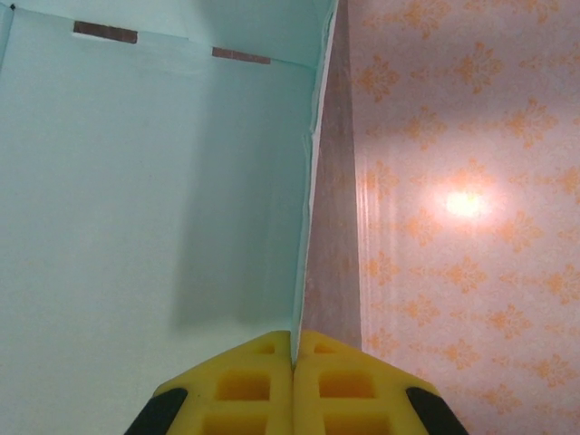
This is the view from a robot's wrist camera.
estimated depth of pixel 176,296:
10 centimeters.
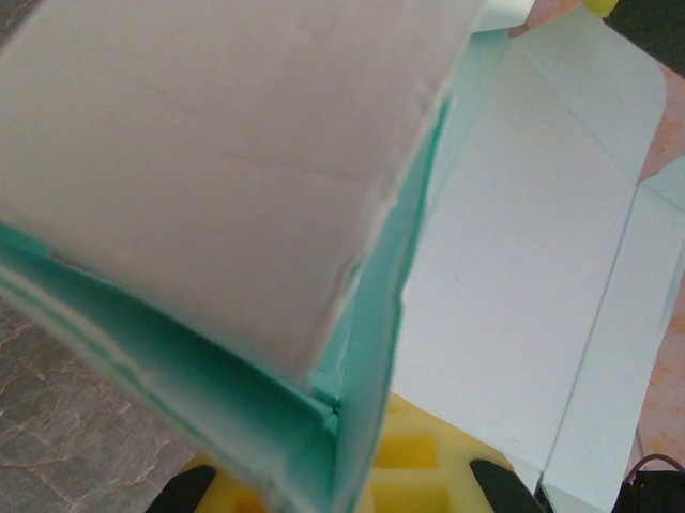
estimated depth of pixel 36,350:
17 centimeters.
